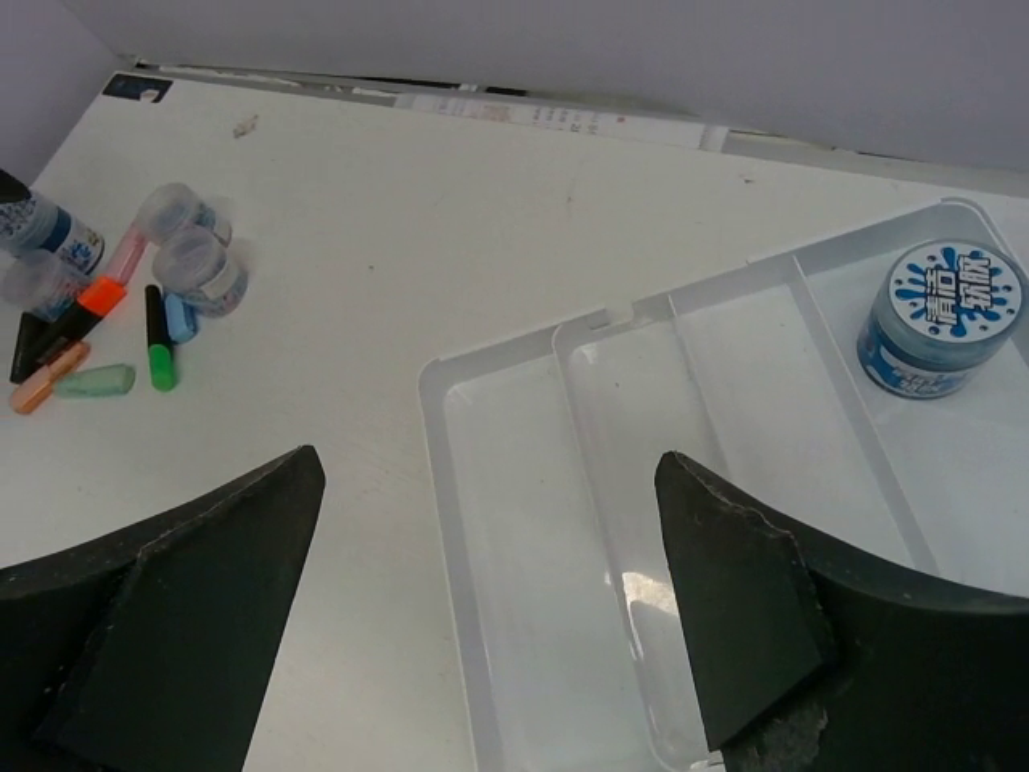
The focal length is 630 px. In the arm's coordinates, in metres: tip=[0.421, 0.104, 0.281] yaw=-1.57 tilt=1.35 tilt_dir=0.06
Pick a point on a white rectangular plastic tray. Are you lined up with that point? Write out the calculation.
White rectangular plastic tray: pixel (730, 370)
Where the gripper would land if lowered straight down: (624, 607)
Error right in the picture ≈ 0.080 m
Error up in the picture ≈ 0.144 m
Picture right, in the arm's axes = (cos(yaw), sin(yaw)) = (cos(-1.57), sin(-1.57)) = (0.001, -1.000)
Picture up, in the arm's axes = (-sin(yaw), cos(yaw)) = (1.000, 0.001)
Move = error right * picture right + error up * picture up = 0.080 * (0.001, -1.000) + 0.144 * (1.000, 0.001) = (0.144, -0.080) m
New position = tip + move = (0.421, 0.104) + (0.144, -0.080) = (0.565, 0.024) m
Length of the move = sqrt(0.144^2 + (-0.080)^2) = 0.165 m
Lined up (within 0.02 m)? 0.165 >= 0.02, so no
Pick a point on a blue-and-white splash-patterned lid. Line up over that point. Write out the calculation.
Blue-and-white splash-patterned lid: pixel (955, 290)
Where the gripper would land if lowered straight down: (624, 607)
Error right in the picture ≈ 0.189 m
Error up in the picture ≈ 0.139 m
Picture right, in the arm's axes = (cos(yaw), sin(yaw)) = (cos(-1.57), sin(-1.57)) = (0.001, -1.000)
Picture up, in the arm's axes = (-sin(yaw), cos(yaw)) = (1.000, 0.001)
Move = error right * picture right + error up * picture up = 0.189 * (0.001, -1.000) + 0.139 * (1.000, 0.001) = (0.139, -0.189) m
New position = tip + move = (0.421, 0.104) + (0.139, -0.189) = (0.560, -0.085) m
Length of the move = sqrt(0.139^2 + (-0.189)^2) = 0.235 m
Lined up to begin with (within 0.02 m)? 0.235 >= 0.02, so no
